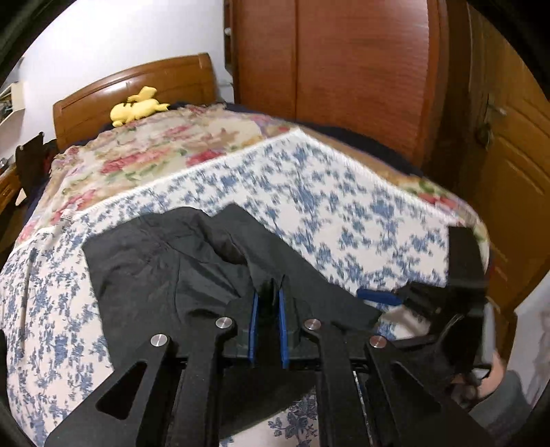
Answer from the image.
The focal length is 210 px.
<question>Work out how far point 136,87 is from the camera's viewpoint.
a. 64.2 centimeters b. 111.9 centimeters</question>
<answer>b</answer>
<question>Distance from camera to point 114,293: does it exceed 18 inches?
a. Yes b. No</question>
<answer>b</answer>
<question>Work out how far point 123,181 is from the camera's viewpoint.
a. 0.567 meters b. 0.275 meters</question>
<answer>a</answer>
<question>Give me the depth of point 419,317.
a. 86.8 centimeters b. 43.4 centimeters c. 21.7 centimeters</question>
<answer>c</answer>
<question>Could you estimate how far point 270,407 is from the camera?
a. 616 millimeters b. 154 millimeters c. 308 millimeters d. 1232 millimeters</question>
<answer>b</answer>
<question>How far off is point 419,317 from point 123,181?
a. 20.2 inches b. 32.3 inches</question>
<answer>b</answer>
